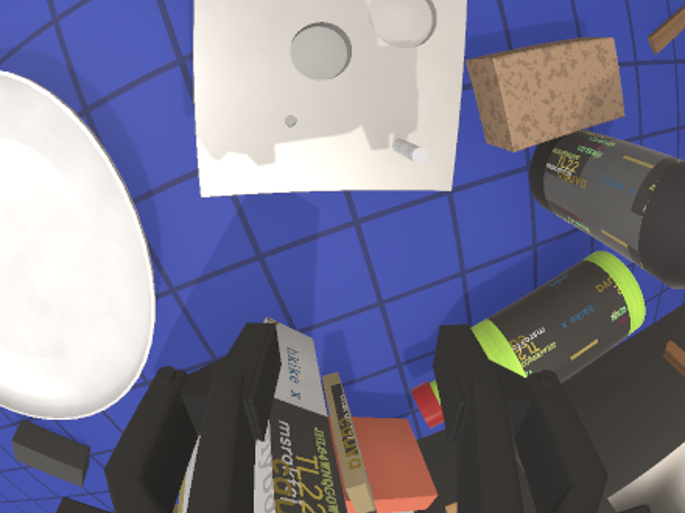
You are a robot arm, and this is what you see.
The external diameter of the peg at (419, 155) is 0.7 centimetres.
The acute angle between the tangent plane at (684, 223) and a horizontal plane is 61°.
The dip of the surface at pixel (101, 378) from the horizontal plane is 28°.
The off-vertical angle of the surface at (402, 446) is 0°.
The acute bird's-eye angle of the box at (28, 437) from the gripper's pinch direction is 30°.
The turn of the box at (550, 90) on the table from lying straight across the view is 20°.
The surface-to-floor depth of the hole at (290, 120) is 0.5 centimetres.
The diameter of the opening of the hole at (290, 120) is 0.5 centimetres.
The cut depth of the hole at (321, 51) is 1.3 centimetres.
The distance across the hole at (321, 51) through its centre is 2.8 centimetres.
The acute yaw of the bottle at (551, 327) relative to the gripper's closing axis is 27°.
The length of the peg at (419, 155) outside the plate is 2.9 centimetres.
